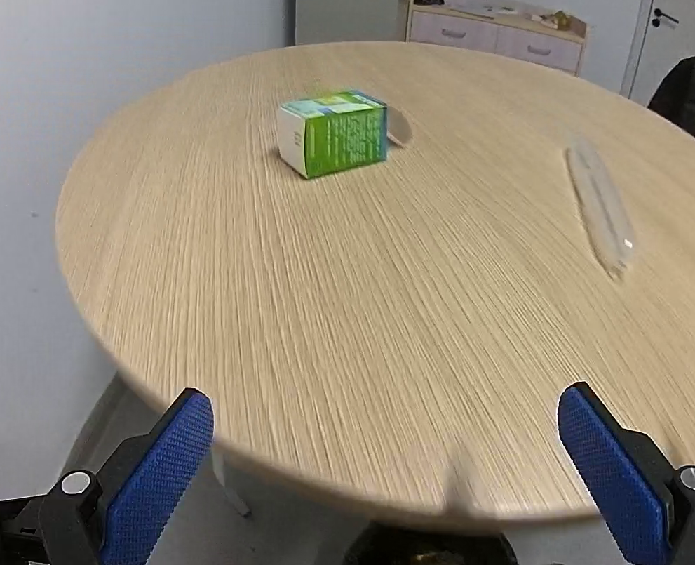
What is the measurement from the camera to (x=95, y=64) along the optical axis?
65.3 cm

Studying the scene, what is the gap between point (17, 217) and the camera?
57.9 centimetres

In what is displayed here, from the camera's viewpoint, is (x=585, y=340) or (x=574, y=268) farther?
(x=574, y=268)

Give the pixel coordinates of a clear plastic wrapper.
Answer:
[599, 204]

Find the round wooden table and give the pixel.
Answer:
[387, 305]

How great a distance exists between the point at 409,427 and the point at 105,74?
0.87 metres

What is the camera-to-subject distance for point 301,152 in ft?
0.97

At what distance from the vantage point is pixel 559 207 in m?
0.29

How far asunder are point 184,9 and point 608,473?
1.16 m

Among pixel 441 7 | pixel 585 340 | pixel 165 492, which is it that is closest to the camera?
pixel 165 492

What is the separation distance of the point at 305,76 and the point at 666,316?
0.50m

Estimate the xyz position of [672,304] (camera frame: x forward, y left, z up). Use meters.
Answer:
(0.216, -0.204, -0.015)

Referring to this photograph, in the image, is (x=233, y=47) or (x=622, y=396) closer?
(x=622, y=396)

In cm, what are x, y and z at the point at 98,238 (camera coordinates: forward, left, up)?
(25.5, 16.8, 2.8)

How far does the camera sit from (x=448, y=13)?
1.54 metres

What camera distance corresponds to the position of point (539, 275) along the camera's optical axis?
235mm

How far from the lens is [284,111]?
303 millimetres

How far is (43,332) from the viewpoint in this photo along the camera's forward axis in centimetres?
68.8

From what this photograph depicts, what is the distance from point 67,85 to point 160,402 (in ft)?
2.40
